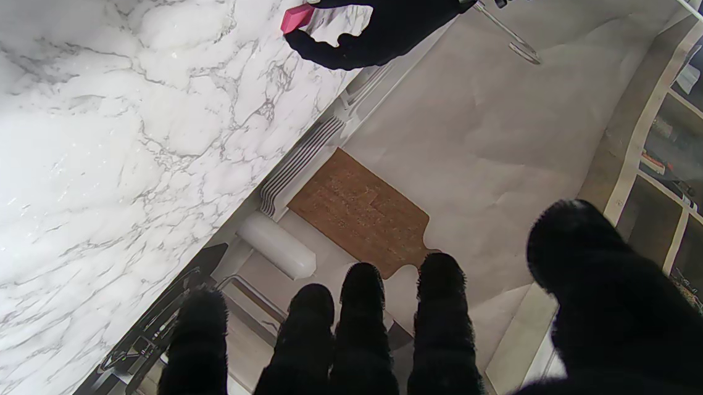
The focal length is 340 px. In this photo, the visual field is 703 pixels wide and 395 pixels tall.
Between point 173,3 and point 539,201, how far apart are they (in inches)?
28.93

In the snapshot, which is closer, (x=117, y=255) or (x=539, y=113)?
(x=117, y=255)

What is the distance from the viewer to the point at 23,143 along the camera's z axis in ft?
0.576

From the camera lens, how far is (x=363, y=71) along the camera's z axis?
750 mm

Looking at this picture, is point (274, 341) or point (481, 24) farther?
point (481, 24)

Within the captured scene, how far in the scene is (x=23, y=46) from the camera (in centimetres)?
14.6

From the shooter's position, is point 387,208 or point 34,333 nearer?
point 34,333

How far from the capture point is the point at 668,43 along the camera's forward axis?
2.932 feet

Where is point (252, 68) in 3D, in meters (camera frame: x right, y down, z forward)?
(-0.095, -0.125, 0.326)

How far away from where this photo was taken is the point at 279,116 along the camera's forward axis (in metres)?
0.483

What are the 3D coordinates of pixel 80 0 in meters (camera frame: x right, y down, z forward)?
(-0.124, -0.090, 0.154)

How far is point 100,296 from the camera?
363 millimetres

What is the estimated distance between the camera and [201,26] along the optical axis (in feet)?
0.762

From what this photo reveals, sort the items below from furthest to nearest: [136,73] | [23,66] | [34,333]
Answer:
1. [34,333]
2. [136,73]
3. [23,66]

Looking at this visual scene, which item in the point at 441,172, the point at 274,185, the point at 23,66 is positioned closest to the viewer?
the point at 23,66

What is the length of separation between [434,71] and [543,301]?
0.548 metres

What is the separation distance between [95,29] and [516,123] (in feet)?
2.580

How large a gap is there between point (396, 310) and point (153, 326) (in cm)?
42.7

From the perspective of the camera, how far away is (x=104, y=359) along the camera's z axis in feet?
1.708

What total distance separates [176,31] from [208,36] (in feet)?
0.107

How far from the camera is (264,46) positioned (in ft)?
1.050

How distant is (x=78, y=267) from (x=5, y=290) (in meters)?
0.060

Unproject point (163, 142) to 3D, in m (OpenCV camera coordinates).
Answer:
(-0.156, -0.046, 0.283)
